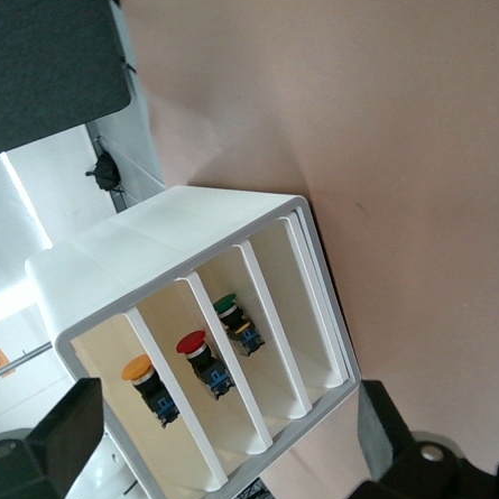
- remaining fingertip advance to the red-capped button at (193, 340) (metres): 0.33
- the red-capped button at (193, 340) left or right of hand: left
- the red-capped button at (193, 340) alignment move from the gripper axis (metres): 0.06 to the left and 0.08 down
